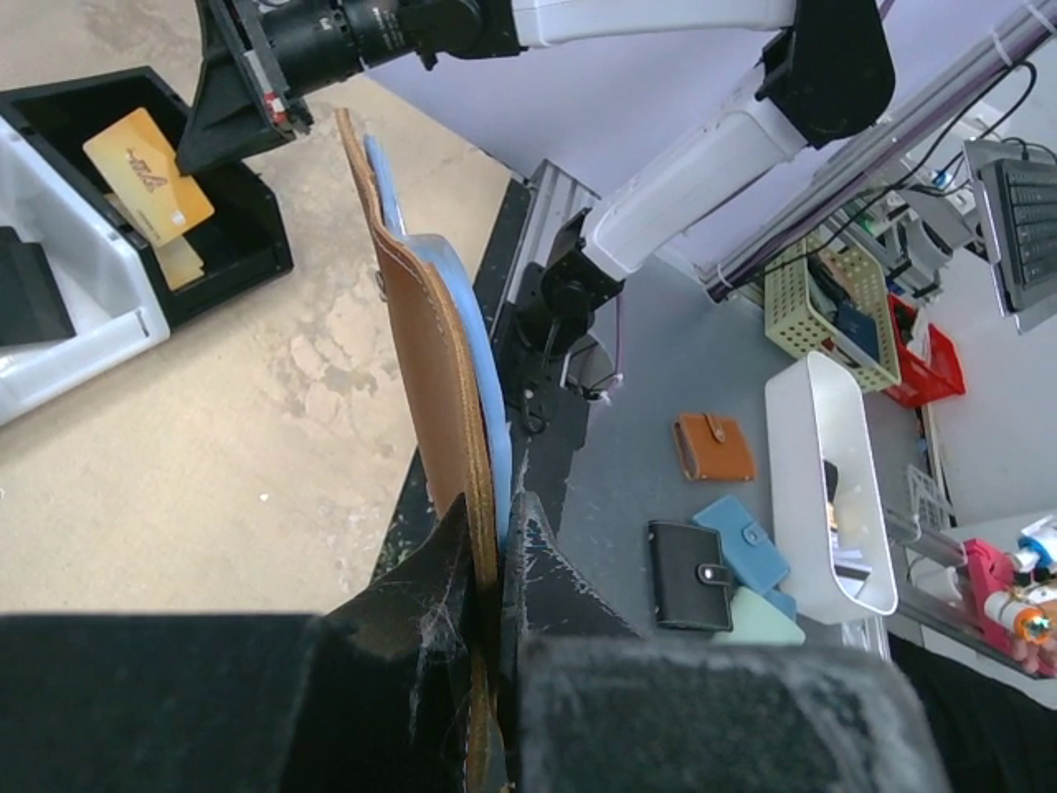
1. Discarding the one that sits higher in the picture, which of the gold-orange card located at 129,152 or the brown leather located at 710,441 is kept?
The brown leather
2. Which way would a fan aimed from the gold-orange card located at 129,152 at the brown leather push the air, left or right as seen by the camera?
Right
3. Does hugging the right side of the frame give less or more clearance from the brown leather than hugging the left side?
Less
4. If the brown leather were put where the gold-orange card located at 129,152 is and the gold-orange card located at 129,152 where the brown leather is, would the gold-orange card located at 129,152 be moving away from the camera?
Yes
